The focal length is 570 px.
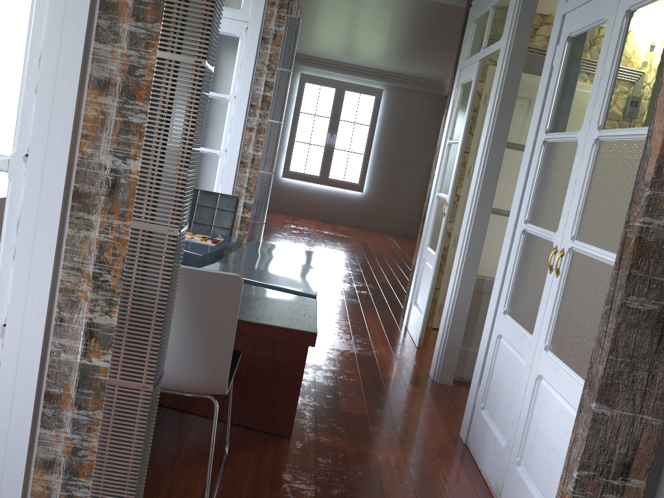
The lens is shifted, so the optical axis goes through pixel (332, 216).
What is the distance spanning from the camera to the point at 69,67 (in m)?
1.35

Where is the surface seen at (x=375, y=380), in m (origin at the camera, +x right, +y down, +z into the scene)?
(0.27, 1.02, 3.59)

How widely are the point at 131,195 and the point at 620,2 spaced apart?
1942mm

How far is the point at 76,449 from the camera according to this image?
1446mm

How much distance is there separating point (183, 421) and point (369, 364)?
151 cm

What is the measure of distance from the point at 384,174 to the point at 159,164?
9.88 metres

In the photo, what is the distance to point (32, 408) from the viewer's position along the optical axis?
144cm

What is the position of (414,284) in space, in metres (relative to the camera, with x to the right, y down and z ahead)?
(0.70, 0.58, 4.85)

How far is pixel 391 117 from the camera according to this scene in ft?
36.0

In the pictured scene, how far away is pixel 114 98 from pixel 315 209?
32.1ft

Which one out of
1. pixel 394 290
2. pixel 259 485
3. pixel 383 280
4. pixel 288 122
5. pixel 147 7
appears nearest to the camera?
pixel 147 7

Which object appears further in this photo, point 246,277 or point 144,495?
point 246,277

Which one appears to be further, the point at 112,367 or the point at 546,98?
the point at 546,98

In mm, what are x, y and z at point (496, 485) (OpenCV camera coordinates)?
(715, 1168, 2499)

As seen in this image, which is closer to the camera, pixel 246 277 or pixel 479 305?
pixel 246 277

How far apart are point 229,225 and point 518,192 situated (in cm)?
196

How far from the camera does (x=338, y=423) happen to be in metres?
2.91

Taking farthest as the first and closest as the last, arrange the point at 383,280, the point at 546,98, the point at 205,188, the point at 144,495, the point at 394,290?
the point at 383,280 → the point at 394,290 → the point at 205,188 → the point at 546,98 → the point at 144,495

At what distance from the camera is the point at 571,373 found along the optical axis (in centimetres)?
206

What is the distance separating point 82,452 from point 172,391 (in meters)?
0.53

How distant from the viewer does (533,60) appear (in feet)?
11.8

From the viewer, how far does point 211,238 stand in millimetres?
3595

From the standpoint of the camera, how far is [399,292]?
6194 millimetres
